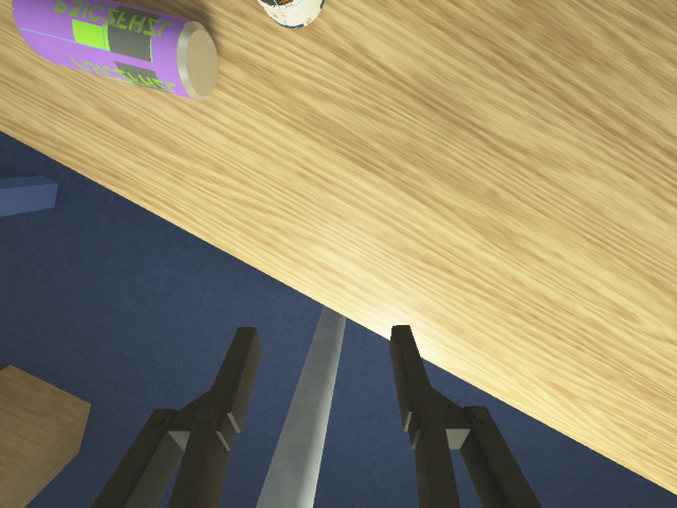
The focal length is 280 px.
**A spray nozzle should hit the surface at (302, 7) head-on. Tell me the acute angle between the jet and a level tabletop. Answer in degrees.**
0 deg

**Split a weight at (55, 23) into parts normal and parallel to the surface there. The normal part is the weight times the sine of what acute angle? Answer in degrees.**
88 deg

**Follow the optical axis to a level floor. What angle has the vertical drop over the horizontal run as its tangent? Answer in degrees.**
69 deg

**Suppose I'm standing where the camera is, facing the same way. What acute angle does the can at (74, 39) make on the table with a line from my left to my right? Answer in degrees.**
14 deg

